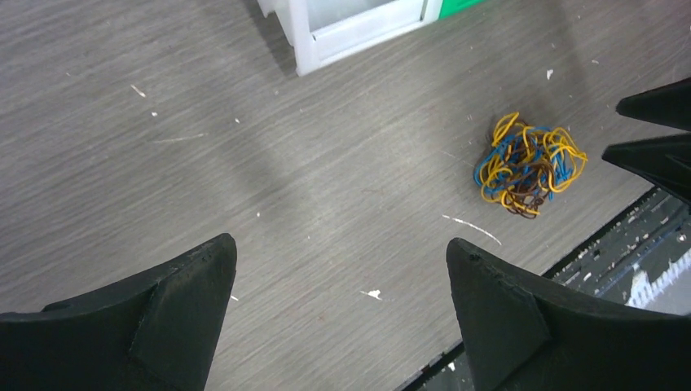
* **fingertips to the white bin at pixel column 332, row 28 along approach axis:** 15 cm
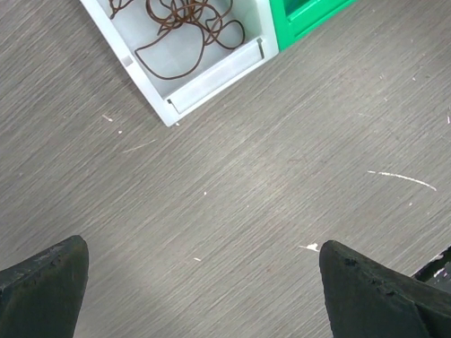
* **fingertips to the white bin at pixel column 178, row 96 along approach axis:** 20 cm
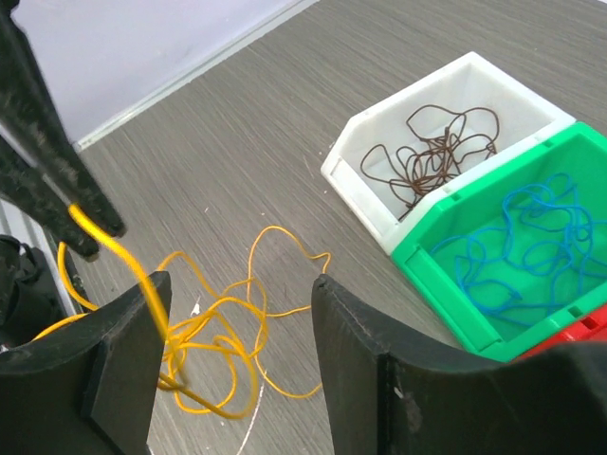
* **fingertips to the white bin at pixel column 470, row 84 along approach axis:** 29 cm
